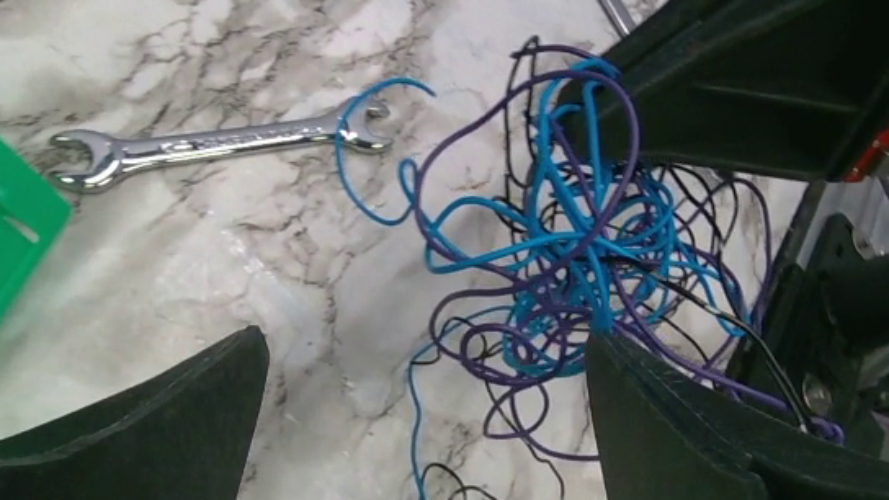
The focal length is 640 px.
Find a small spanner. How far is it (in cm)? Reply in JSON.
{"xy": [116, 159], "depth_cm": 24.2}
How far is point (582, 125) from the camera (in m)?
0.179
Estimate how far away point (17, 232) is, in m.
0.187
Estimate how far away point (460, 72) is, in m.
0.362
